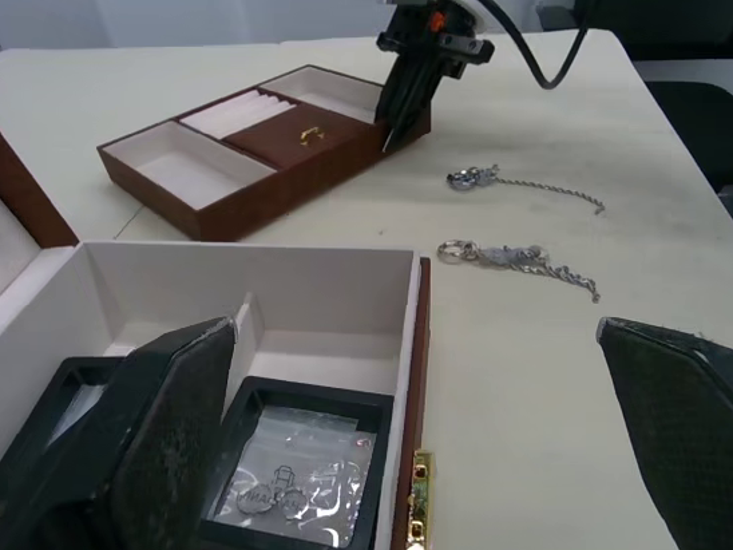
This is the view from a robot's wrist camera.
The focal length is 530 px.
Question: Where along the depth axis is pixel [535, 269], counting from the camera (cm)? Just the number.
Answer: 29.9

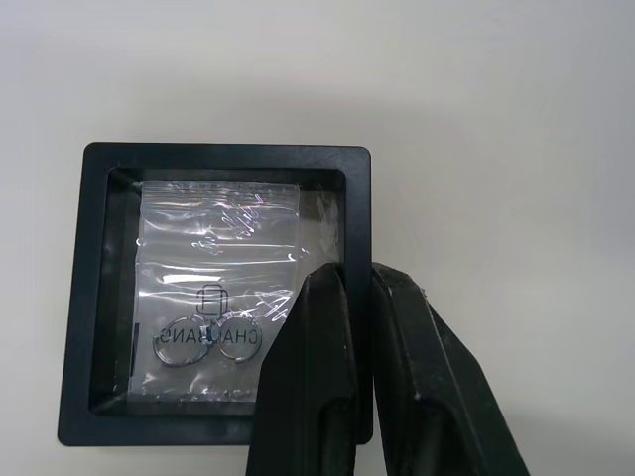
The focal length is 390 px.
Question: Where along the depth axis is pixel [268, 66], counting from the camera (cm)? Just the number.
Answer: 11.7

